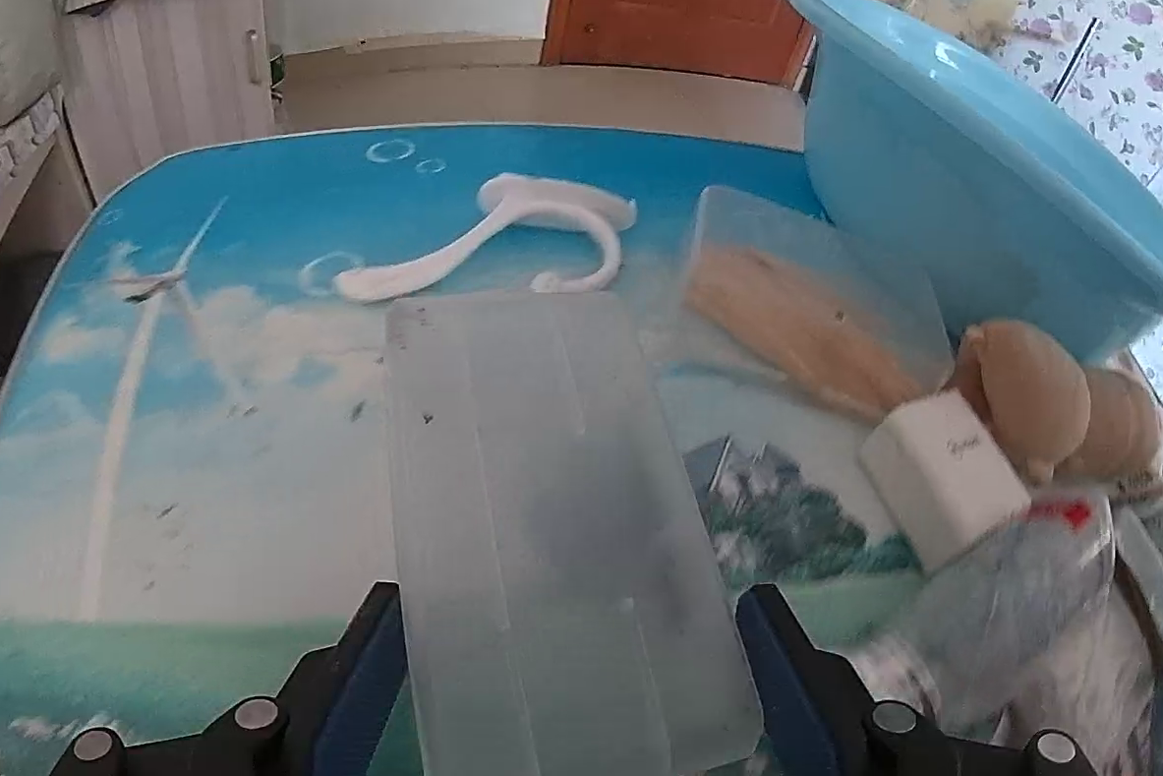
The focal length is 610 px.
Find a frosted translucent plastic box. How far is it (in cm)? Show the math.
Location: (555, 534)
Edges: (397, 569), (702, 520)
Span in pixels = √((702 - 397)² + (569 - 520)²) = 309 px
Real span ≈ 6.0 cm
Depth = focal length × real span / span in pixels = 610 × 6.0 / 309 = 11.8 cm
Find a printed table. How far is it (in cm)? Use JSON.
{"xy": [175, 469], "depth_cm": 13.2}
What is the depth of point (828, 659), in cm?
8.5
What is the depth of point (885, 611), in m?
0.141
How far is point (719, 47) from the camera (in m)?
1.486
